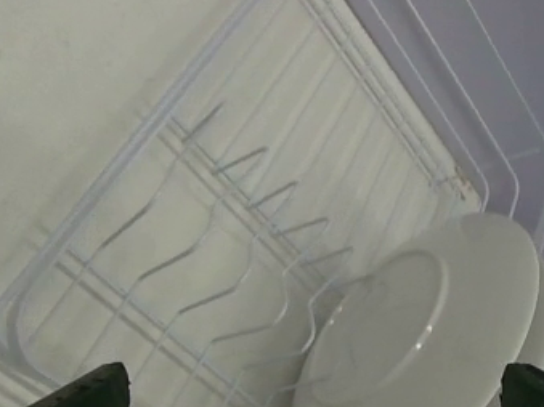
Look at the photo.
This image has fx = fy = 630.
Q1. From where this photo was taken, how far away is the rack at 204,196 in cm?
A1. roughly 42.6 cm

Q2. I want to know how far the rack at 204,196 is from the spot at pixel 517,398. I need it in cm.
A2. roughly 31.6 cm

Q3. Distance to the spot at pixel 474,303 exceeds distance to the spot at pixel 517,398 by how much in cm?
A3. roughly 18.3 cm

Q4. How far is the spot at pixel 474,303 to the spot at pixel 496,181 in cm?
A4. roughly 36.6 cm

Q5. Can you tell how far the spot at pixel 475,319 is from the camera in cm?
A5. roughly 30.5 cm

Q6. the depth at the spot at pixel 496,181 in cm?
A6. roughly 64.7 cm

